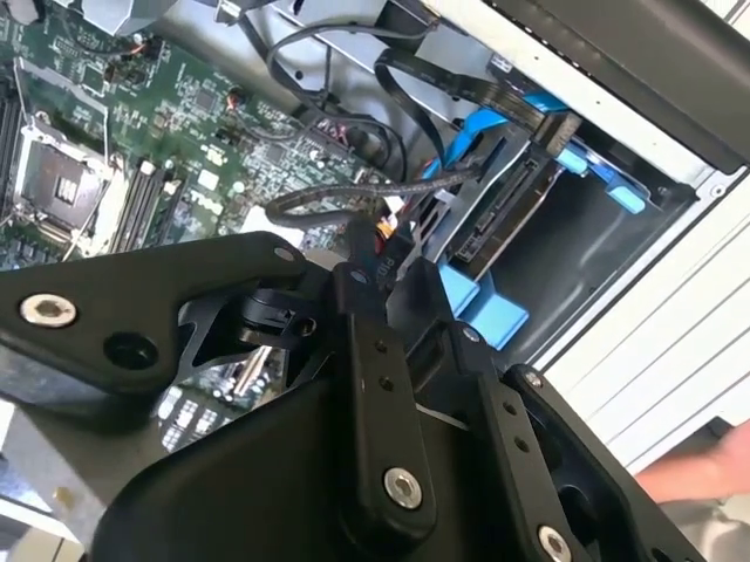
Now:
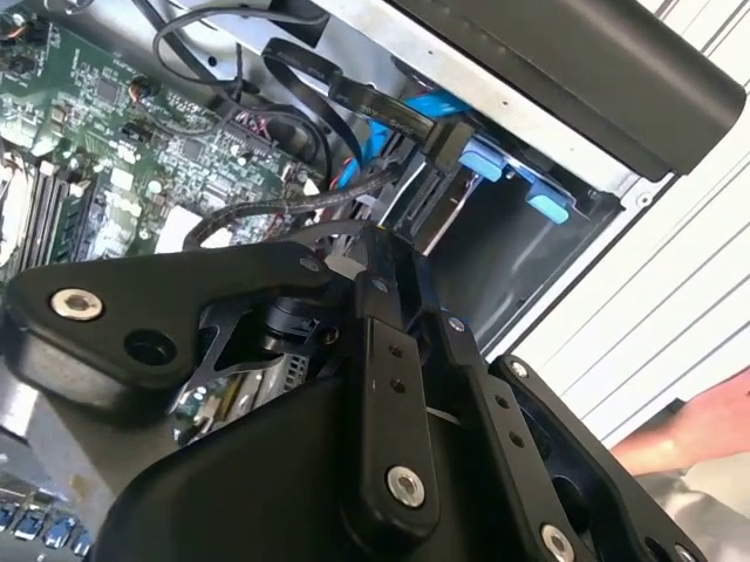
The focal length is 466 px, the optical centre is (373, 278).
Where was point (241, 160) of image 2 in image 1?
[320, 164]
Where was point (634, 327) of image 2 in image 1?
[683, 336]
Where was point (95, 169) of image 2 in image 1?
[187, 169]
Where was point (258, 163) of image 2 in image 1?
[334, 167]
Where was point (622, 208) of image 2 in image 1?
[697, 199]
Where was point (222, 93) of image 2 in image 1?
[307, 102]
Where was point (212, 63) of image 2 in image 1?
[299, 77]
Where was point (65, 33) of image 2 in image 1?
[175, 49]
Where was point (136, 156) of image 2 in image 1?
[223, 159]
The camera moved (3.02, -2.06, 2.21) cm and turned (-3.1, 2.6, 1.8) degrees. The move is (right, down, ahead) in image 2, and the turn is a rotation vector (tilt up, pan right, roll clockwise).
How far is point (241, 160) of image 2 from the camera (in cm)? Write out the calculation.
Match in image 1: (320, 164)
Lens distortion: small
With the camera's turn undone = (320, 164) rotated by (3.1, -2.6, -1.8) degrees = (293, 138)
Disparity in x = 293 - 241 = 52 px
Pixels from centre = 293 - 373 = -80 px
Depth = (focal length * move right - pixels from centre * move ahead) / disparity = (466 * 3.02 - (-80) * 2.21) / 52 = (1407.32 - (-176.8)) / 52 = 1584.12 / 52 = 30.5 cm
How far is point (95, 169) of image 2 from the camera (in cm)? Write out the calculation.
Match in image 1: (187, 169)
Lens distortion: small
With the camera's turn undone = (187, 169) rotated by (3.1, -2.6, -1.8) degrees = (155, 146)
Disparity in x = 155 - 95 = 60 px
Pixels from centre = 155 - 373 = -218 px
Depth = (focal length * move right - pixels from centre * move ahead) / disparity = (466 * 3.02 - (-218) * 2.21) / 60 = (1407.32 - (-481.78)) / 60 = 1889.1 / 60 = 31.5 cm
